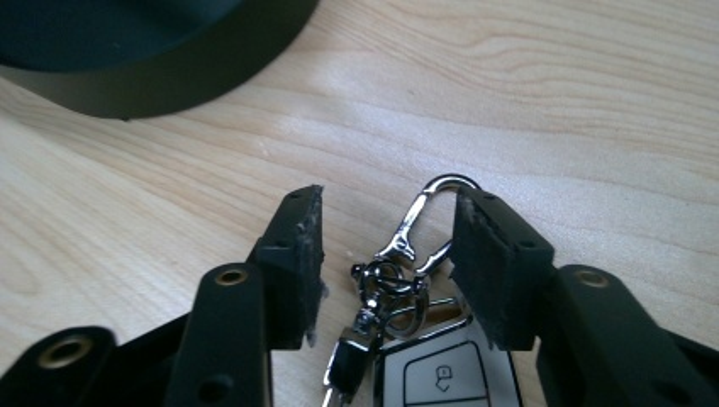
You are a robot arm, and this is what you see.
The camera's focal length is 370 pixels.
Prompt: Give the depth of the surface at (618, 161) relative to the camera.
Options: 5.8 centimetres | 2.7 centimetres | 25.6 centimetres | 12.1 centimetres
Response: 12.1 centimetres

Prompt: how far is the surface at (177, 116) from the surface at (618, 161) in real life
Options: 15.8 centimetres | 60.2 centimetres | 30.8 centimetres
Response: 15.8 centimetres

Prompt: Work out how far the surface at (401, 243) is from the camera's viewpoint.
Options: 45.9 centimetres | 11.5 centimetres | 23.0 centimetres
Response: 11.5 centimetres

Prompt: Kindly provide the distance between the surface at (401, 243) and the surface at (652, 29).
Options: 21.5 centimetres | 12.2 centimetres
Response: 12.2 centimetres

